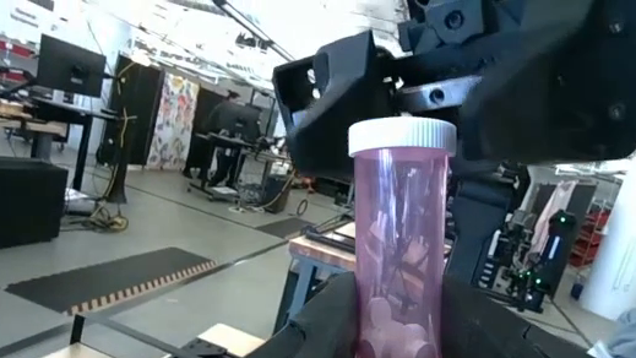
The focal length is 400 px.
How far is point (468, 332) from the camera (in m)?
0.078
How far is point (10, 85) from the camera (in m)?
3.213
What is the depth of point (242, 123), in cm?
577.5
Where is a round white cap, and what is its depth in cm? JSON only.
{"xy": [397, 130], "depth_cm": 9.1}
